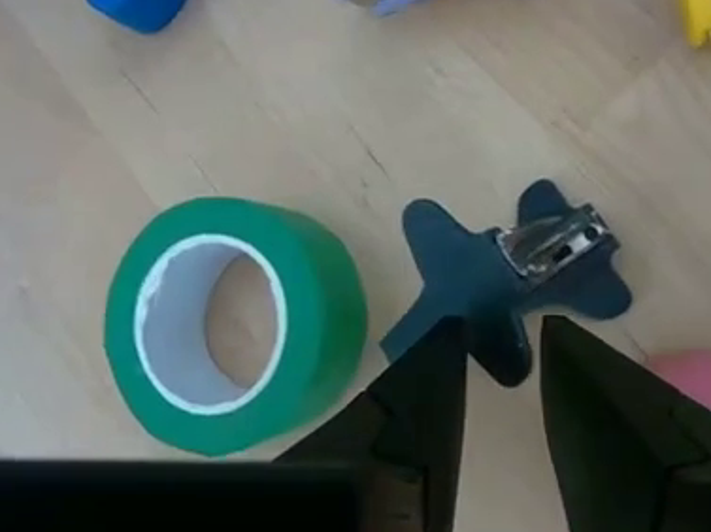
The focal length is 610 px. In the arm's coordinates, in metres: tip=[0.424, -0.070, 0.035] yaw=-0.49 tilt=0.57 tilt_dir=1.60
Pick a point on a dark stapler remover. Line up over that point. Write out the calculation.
Dark stapler remover: at (508, 274)
Where the gripper would land: (508, 341)
Gap right in the picture ≈ 0.000 m
Gap up in the picture ≈ 0.013 m
Picture right, in the arm's axes = (cos(yaw), sin(yaw)) = (cos(-0.49), sin(-0.49)) = (0.882, -0.471)
Picture up, in the arm's axes = (-sin(yaw), cos(yaw)) = (0.471, 0.882)
Move = gap right × picture right + gap up × picture up = 0.000 × (0.882, -0.471) + 0.013 × (0.471, 0.882) = (0.006, 0.011) m
New position = tip + move = (0.424, -0.070) + (0.006, 0.011) = (0.430, -0.059) m
Distance to move = √(0.006² + 0.011²) = 0.013 m
Lined up already (within 0.02 m)? 0.013 < 0.02, so yes
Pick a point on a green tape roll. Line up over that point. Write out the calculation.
Green tape roll: at (229, 323)
Where the gripper would land: (508, 341)
Gap right in the picture ≈ -0.086 m
Gap up in the picture ≈ 0.003 m
Picture right, in the arm's axes = (cos(yaw), sin(yaw)) = (cos(-0.49), sin(-0.49)) = (0.882, -0.471)
Picture up, in the arm's axes = (-sin(yaw), cos(yaw)) = (0.471, 0.882)
Move = gap right × picture right + gap up × picture up = -0.086 × (0.882, -0.471) + 0.003 × (0.471, 0.882) = (-0.074, 0.043) m
New position = tip + move = (0.424, -0.070) + (-0.074, 0.043) = (0.350, -0.027) m
Distance to move = √((-0.074)² + 0.043²) = 0.086 m
Lined up already (within 0.02 m)? 0.086 ≥ 0.02, so no
